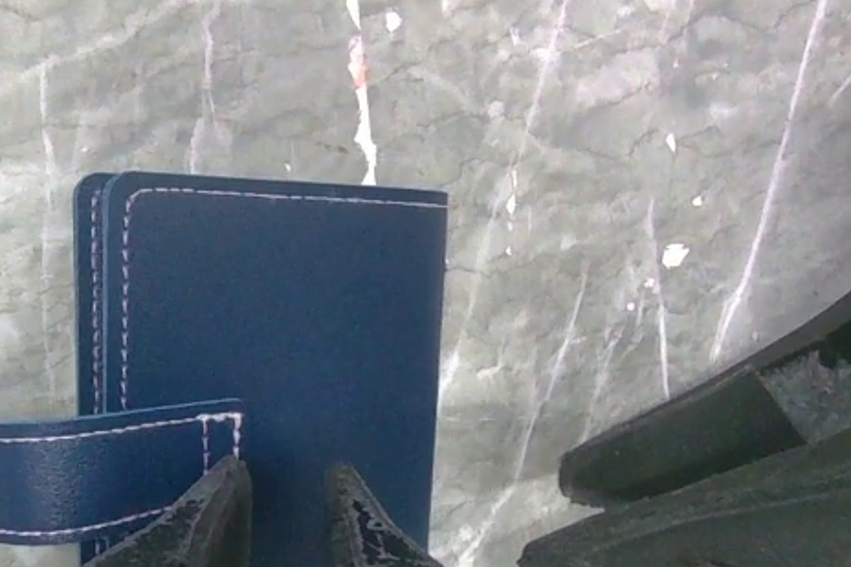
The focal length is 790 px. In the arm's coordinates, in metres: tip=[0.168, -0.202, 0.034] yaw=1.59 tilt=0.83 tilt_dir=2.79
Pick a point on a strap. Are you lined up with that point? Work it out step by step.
Strap: pixel (63, 481)
Where the gripper would land, going straight down: (269, 463)
Gap right in the image ≈ -0.040 m
Gap up in the image ≈ 0.003 m
Image right, in the arm's axes = (cos(yaw), sin(yaw)) = (cos(1.59), sin(1.59)) = (-0.019, 1.000)
Image up, in the arm's axes = (-sin(yaw), cos(yaw)) = (-1.000, -0.019)
Move = gap right × image right + gap up × image up = -0.040 × (-0.019, 1.000) + 0.003 × (-1.000, -0.019) = (-0.002, -0.040) m
New position = tip + move = (0.168, -0.202) + (-0.002, -0.040) = (0.166, -0.242) m
Distance to move = √((-0.002)² + (-0.040)²) = 0.040 m
Lined up (within 0.02 m)? 0.040 ≥ 0.02, so no
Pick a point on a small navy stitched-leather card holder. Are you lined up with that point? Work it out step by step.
Small navy stitched-leather card holder: pixel (257, 283)
Where the gripper would land, going straight down: (269, 463)
Gap right in the image ≈ -0.003 m
Gap up in the image ≈ 0.036 m
Image right, in the arm's axes = (cos(yaw), sin(yaw)) = (cos(1.59), sin(1.59)) = (-0.019, 1.000)
Image up, in the arm's axes = (-sin(yaw), cos(yaw)) = (-1.000, -0.019)
Move = gap right × image right + gap up × image up = -0.003 × (-0.019, 1.000) + 0.036 × (-1.000, -0.019) = (-0.036, -0.004) m
New position = tip + move = (0.168, -0.202) + (-0.036, -0.004) = (0.132, -0.206) m
Distance to move = √((-0.036)² + (-0.004)²) = 0.036 m
Lined up (within 0.02 m)? 0.036 ≥ 0.02, so no
